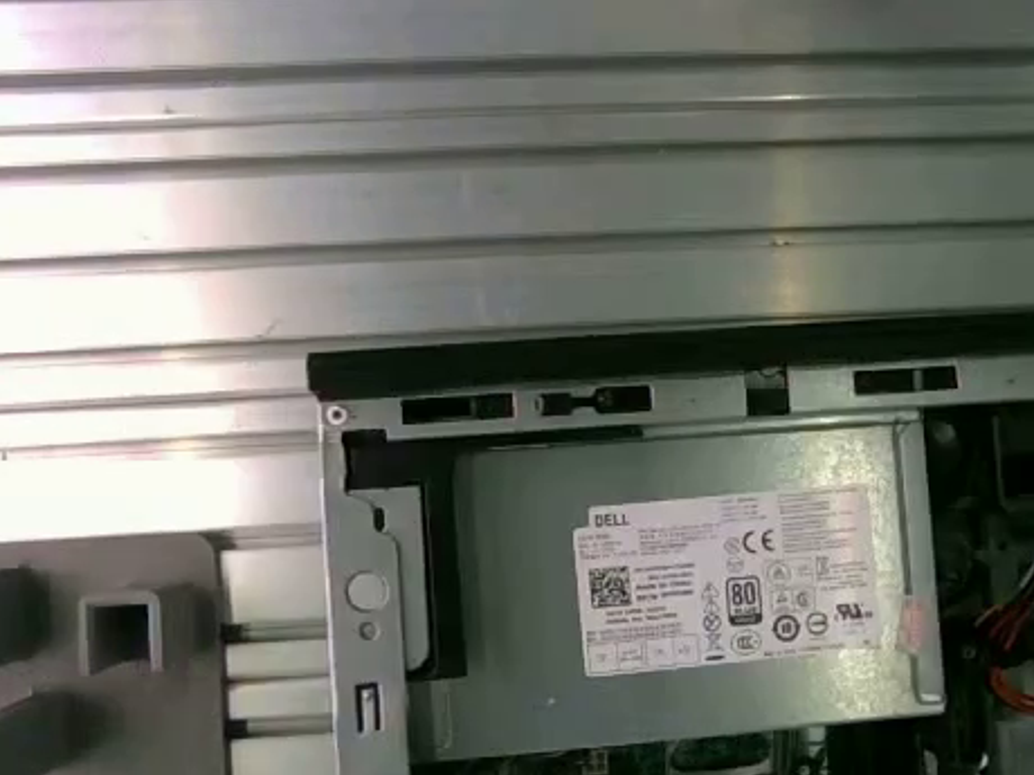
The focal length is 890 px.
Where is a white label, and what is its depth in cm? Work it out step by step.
Position in the image: (738, 578)
Endpoints: (577, 593), (873, 566)
Apparent size = √((873 - 577)² + (593 - 566)²) = 297 px
Actual size ≈ 7.7 cm
Depth = focal length × actual size / apparent size = 890 × 7.7 / 297 = 23.1 cm
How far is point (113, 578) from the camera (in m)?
0.371
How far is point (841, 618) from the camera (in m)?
0.227
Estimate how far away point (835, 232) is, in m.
0.390
